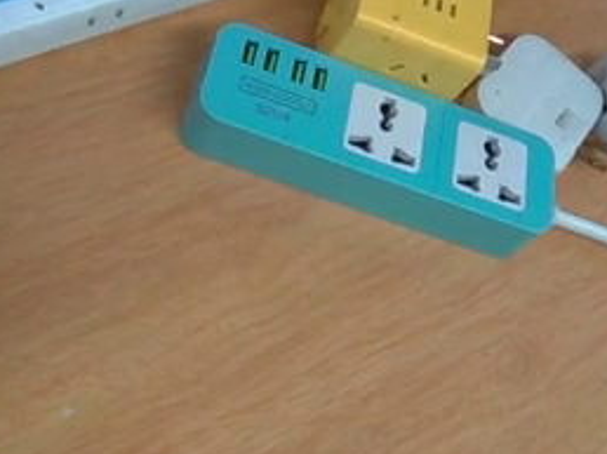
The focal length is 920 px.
Question: At what distance from the camera does the surface at column 328, row 97 appear (centimetres)? No need to be exact.
Answer: roughly 38 cm

Question: How far is the surface at column 603, row 358 from me, looking through this camera (centimetres)? No need to be exact.
Answer: roughly 41 cm

Question: Tell me the distance from the camera to the surface at column 365, row 412. Answer in centimetres. No need to be exact.
Answer: roughly 37 cm

Question: Let me know whether the surface at column 231, row 236 is farther from the camera than 60 cm. (yes/no)
Answer: no

